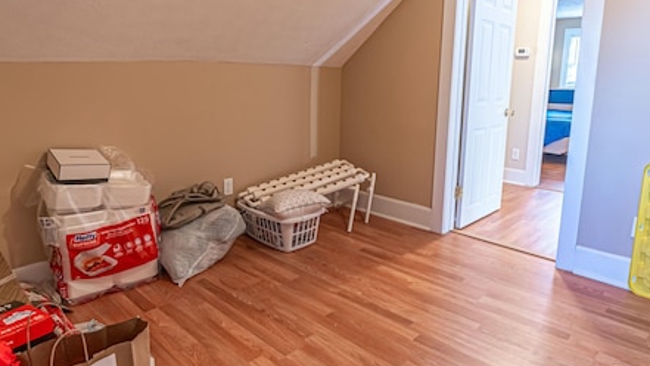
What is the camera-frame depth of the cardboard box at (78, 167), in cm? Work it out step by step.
Edge pixels: (46, 165), (111, 165)
Actual size parallel to the image plane ≈ 30.9 cm
Apparent size = 111 - 46 = 65 px
Focal length ≈ 420 px
Distance from the camera = focal length * actual size / apparent size = 420 * 30.9 / 65 = 199.7 cm
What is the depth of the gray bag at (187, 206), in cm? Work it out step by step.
Edge pixels: (159, 220), (221, 192)
Actual size parallel to the image plane ≈ 39.0 cm
Apparent size = sqrt((221 - 159)^2 + (220 - 192)^2) = 68 px
Distance from the camera = focal length * actual size / apparent size = 420 * 39.0 / 68 = 240.9 cm
